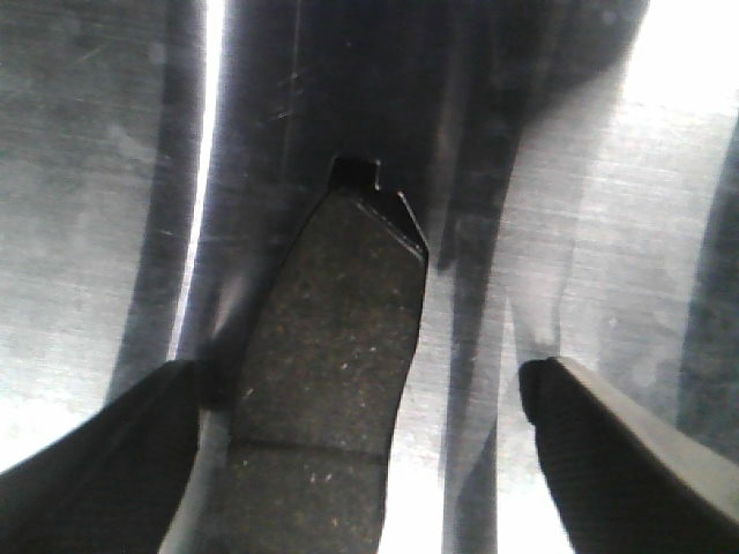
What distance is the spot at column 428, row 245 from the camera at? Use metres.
About 0.132 metres.
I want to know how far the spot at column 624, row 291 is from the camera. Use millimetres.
About 132 millimetres.
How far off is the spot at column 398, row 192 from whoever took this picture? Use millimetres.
About 131 millimetres.
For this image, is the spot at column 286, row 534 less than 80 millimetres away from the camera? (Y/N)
N.
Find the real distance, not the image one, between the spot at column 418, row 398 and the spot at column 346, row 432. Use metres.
About 0.020 metres.
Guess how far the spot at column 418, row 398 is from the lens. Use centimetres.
About 13.8 centimetres.
